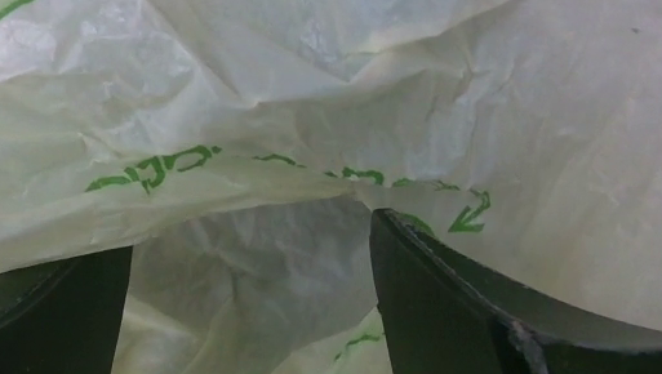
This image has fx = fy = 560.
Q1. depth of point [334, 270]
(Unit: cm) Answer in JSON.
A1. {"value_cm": 16.5}

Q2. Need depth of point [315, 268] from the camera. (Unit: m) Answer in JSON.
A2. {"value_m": 0.165}

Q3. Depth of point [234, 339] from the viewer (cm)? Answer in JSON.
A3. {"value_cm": 15.5}

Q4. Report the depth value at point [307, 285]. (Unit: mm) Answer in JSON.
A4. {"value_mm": 164}

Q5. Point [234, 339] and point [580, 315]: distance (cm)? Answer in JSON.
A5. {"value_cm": 9.6}

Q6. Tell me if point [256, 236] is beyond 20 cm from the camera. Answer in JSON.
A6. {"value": false}

